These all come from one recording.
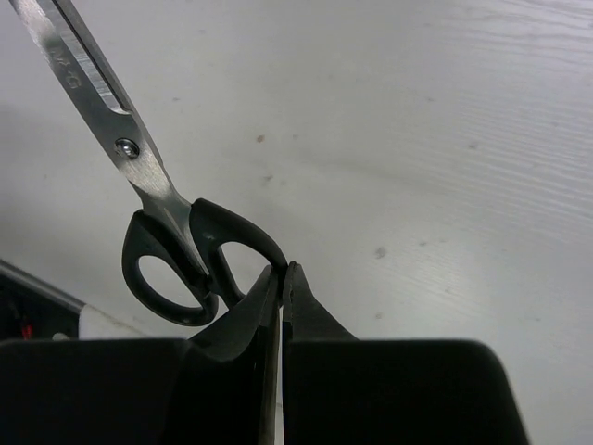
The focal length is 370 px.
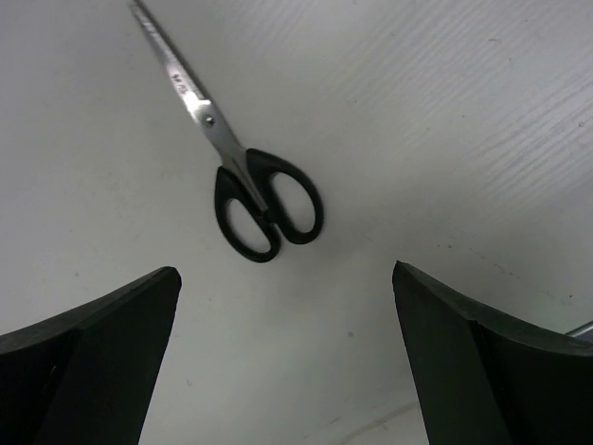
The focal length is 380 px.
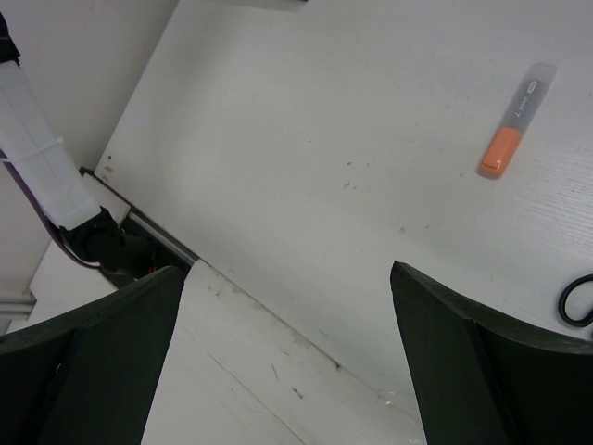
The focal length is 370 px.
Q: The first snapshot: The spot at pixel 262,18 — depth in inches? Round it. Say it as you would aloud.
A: Nine inches.
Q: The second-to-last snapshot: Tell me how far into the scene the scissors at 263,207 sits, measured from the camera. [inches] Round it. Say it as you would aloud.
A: Nine inches.
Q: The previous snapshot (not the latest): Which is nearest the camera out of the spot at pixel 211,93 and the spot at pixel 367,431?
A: The spot at pixel 211,93.
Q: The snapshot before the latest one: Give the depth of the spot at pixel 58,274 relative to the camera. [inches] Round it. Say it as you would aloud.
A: Eleven inches.
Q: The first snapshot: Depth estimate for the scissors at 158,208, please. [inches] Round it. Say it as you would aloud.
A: Five inches.
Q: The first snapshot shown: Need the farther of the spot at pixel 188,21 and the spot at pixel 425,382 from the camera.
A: The spot at pixel 188,21.
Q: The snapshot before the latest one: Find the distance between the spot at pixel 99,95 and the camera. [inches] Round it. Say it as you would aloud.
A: Nine inches.
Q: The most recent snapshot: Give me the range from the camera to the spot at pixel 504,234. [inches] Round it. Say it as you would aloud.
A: Fourteen inches.
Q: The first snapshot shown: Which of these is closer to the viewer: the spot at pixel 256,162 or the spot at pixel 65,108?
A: The spot at pixel 256,162.
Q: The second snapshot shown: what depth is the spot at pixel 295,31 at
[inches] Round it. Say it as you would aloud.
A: Seven inches.
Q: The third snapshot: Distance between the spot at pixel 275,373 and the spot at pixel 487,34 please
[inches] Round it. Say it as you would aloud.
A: Eighteen inches.
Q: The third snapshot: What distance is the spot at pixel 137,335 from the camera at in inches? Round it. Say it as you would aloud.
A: Four inches.
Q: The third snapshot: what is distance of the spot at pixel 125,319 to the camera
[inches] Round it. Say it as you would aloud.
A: Four inches.
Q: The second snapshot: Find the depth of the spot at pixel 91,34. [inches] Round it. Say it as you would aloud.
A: Eight inches.
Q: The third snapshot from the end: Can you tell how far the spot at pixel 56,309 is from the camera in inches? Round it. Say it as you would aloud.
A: Fourteen inches.
